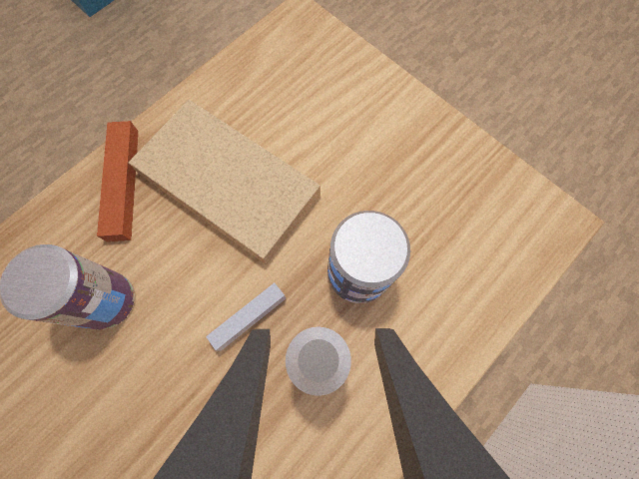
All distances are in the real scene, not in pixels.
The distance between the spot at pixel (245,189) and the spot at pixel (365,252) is 17.9 centimetres.
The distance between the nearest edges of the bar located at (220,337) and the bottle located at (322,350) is 4.8 centimetres.
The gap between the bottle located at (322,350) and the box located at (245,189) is 9.5 centimetres.
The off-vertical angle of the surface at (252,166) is 90°.
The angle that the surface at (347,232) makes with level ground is 0°.
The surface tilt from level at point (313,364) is 0°.
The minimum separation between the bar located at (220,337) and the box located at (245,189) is 2.8 centimetres.
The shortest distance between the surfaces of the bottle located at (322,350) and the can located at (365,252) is 4.5 centimetres.
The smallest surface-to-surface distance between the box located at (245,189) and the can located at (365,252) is 5.6 centimetres.
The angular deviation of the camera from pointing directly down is 17°.
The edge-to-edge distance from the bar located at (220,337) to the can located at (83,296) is 9.6 centimetres.
